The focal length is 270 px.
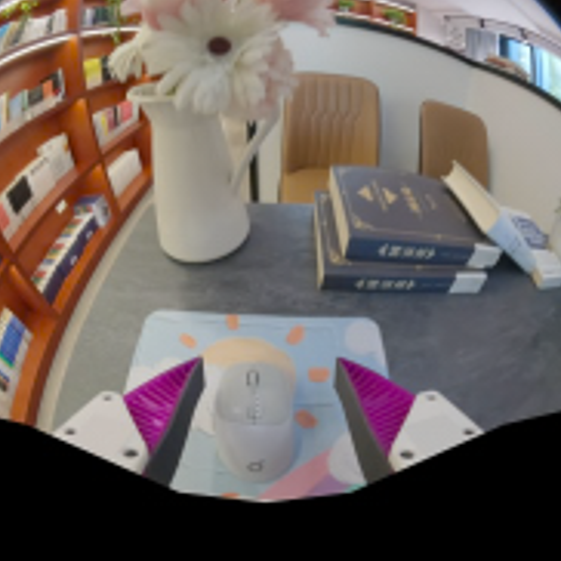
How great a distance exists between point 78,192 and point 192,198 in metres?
1.658

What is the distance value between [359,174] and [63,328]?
55.38 inches

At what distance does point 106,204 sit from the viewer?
4.548 feet

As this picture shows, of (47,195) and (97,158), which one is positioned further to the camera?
(97,158)

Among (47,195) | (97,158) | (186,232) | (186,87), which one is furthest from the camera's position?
(97,158)

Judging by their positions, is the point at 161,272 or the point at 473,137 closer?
the point at 161,272

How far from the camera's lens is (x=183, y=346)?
0.254 metres

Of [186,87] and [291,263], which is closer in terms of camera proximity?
[186,87]

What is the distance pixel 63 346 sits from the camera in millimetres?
954

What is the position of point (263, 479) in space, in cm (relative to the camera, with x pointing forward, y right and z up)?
(16.9, -1.1, -15.9)

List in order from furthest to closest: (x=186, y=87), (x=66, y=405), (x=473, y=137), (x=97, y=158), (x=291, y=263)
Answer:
1. (x=97, y=158)
2. (x=473, y=137)
3. (x=291, y=263)
4. (x=66, y=405)
5. (x=186, y=87)

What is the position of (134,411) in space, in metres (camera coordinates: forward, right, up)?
(0.090, -0.060, -0.056)

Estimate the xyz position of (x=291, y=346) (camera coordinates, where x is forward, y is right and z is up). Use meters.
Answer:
(0.259, 0.011, -0.065)

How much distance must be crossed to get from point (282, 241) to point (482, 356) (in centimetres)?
30.4

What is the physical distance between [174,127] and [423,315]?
1.106 feet

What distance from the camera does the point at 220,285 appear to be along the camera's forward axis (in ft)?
1.013

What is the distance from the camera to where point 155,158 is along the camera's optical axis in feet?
0.827

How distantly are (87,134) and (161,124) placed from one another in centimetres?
139.7

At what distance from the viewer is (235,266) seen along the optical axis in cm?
32.8

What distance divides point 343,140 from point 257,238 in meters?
0.893

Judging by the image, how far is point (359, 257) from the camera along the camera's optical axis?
0.287 meters

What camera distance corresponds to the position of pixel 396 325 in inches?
10.83

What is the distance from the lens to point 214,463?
0.181 m
